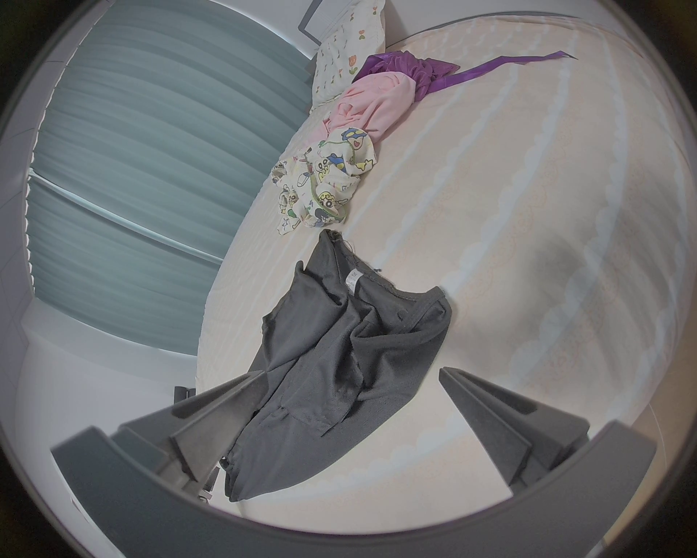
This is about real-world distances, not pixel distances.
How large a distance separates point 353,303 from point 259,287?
1.063 ft

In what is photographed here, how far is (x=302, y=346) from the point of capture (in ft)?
0.72

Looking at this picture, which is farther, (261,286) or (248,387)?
(261,286)

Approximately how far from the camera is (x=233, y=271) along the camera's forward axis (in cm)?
74.0

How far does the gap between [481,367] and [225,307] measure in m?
0.80

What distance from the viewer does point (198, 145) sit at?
0.94 meters

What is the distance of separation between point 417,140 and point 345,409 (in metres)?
0.33

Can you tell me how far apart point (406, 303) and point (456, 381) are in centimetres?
8.9

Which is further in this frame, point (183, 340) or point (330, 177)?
point (183, 340)

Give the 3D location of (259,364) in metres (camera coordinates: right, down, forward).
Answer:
(-0.157, 0.151, 0.296)

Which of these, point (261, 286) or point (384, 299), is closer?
point (384, 299)

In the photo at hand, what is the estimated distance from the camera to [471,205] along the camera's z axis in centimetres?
14.1

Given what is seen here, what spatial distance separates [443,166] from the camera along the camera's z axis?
173 millimetres

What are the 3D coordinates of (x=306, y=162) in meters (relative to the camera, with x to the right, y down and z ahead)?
(-0.078, -0.215, 0.309)

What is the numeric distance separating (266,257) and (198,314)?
1.92 m

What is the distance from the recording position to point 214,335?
707mm

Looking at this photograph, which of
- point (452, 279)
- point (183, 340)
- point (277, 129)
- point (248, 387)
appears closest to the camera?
point (248, 387)

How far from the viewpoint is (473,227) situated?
0.445ft

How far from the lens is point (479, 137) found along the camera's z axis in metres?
0.15

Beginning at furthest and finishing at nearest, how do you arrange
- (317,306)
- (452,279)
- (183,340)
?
(183,340) > (317,306) > (452,279)

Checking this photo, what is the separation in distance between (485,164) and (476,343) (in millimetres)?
162

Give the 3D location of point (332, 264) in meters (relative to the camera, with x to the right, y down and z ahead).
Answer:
(-0.019, -0.018, 0.222)

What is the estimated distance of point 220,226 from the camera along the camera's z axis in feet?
4.43
